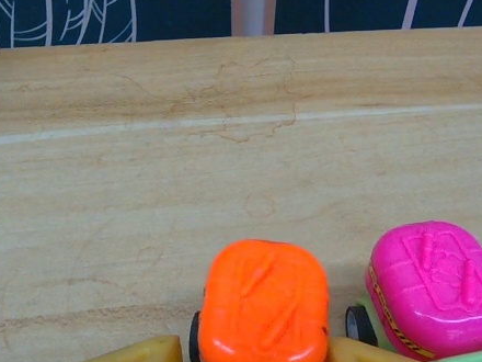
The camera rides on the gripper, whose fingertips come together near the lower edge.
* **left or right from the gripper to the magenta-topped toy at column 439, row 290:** right
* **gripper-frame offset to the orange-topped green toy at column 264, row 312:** 2 mm right; 17 mm up; 6 mm back
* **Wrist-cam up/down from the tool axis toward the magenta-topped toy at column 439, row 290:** up
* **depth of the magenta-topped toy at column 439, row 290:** 87 mm
